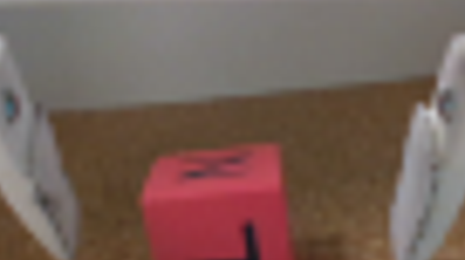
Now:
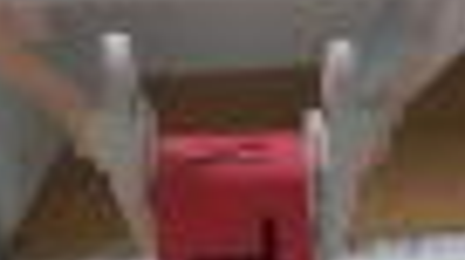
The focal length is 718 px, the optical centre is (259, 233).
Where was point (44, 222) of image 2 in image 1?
out of view
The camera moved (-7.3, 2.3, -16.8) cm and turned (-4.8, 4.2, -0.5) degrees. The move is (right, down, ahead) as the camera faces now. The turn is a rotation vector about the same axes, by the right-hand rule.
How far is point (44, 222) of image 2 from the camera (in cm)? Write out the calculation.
In image 1: out of view, so can't triangulate
Depth: about 35.5 cm
